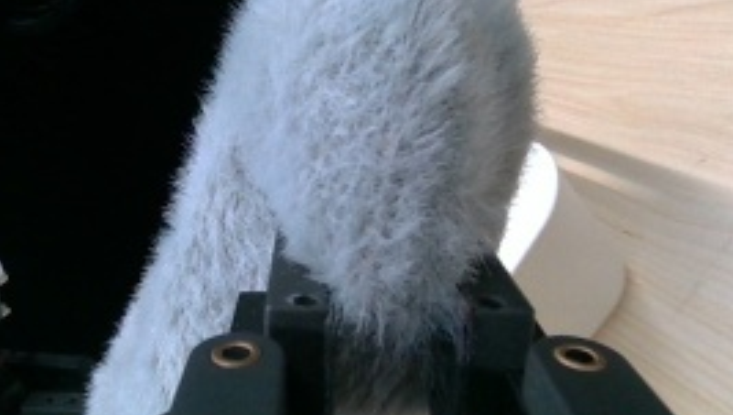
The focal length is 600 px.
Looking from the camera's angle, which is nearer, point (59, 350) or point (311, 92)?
point (311, 92)

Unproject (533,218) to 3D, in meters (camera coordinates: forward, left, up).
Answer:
(0.259, -0.070, -0.005)

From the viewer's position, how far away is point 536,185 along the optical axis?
0.27m

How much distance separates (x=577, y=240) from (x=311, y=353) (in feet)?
0.73

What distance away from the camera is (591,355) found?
0.07 meters

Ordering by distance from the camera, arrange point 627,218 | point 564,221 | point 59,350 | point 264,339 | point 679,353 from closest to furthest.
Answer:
point 264,339 < point 564,221 < point 679,353 < point 627,218 < point 59,350

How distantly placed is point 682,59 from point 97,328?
986 millimetres

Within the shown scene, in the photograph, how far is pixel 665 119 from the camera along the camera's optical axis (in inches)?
14.20

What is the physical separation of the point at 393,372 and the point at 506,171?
3.4cm

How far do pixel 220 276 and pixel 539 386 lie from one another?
0.197ft

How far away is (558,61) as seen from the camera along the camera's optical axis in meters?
0.45

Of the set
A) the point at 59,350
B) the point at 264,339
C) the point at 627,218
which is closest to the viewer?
the point at 264,339

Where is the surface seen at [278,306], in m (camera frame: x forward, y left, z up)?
(0.076, 0.011, -0.013)

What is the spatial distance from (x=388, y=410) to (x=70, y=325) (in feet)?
3.51

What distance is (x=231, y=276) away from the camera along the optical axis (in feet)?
0.35

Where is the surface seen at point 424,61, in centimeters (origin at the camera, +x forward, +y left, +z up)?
(8.2, -0.8, 2.0)

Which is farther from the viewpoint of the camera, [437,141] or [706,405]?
[706,405]

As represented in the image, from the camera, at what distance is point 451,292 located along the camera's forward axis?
8.3 centimetres

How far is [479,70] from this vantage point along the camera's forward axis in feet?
0.28

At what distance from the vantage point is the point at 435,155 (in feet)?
0.27

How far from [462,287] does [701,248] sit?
0.27 meters

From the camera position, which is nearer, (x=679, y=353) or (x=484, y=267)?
(x=484, y=267)

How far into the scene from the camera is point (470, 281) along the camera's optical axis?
0.08 metres
